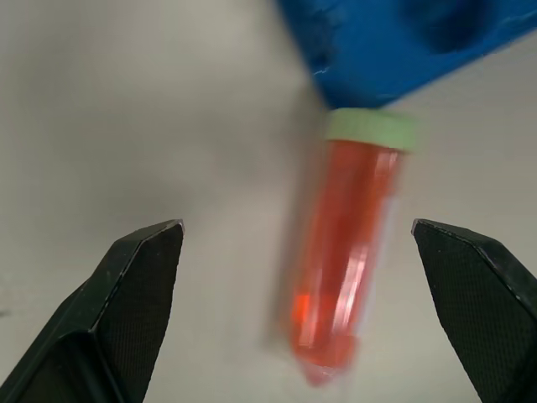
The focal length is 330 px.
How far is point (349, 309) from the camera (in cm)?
13.3
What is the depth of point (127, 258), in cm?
6.8
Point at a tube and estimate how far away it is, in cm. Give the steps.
Position in the image: (344, 252)
Edges: (318, 383), (375, 109)
Size in pixels = √((375 - 318)² + (383 - 109)²) = 280 px
Real size ≈ 12.2 cm
Distance from the camera = focal length · real size / size in pixels = 330 · 12.2 / 280 = 14.4 cm
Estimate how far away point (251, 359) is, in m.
0.15
